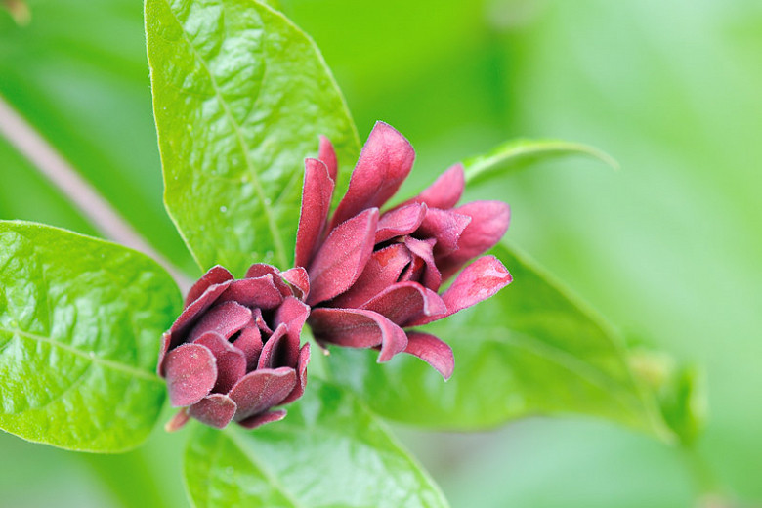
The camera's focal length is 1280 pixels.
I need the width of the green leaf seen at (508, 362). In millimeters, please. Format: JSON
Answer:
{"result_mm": 43}
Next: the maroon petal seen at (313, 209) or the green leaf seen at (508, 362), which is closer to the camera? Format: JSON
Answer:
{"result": "maroon petal"}
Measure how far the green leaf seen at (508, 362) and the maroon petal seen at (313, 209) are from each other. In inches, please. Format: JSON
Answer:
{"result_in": 3.6}
